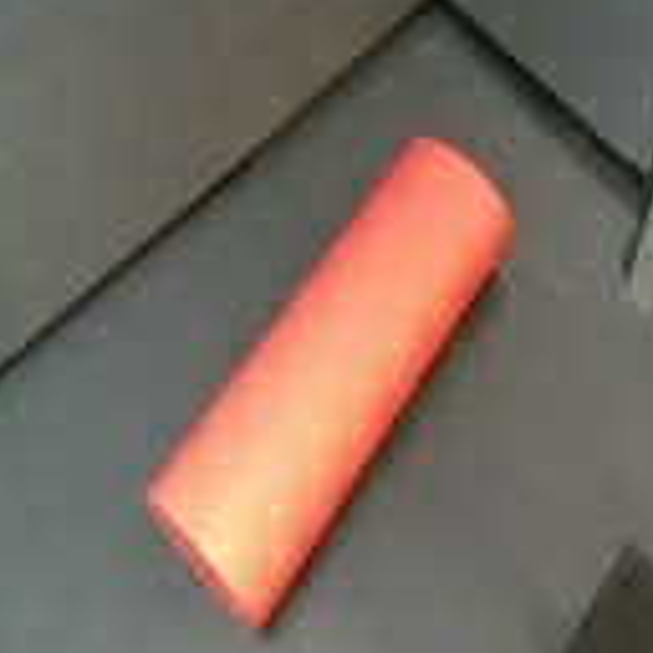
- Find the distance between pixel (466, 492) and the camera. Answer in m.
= 0.297
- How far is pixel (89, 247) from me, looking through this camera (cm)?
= 33.9
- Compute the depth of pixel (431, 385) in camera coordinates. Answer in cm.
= 31.7
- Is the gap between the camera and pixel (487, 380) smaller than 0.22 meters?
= no
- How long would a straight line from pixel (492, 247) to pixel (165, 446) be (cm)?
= 13.8
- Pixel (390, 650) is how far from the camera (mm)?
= 278
